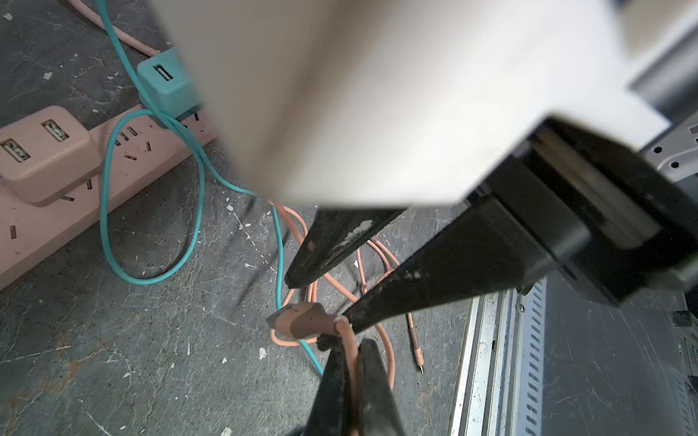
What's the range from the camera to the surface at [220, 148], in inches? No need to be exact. About 11 inches
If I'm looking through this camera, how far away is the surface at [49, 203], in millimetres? About 188 millimetres
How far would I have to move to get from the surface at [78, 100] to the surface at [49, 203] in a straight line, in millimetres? About 93 millimetres
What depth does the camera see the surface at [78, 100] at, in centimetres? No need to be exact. About 23 centimetres
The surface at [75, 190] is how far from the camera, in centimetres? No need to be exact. About 20 centimetres
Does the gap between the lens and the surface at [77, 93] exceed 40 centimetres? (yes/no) No
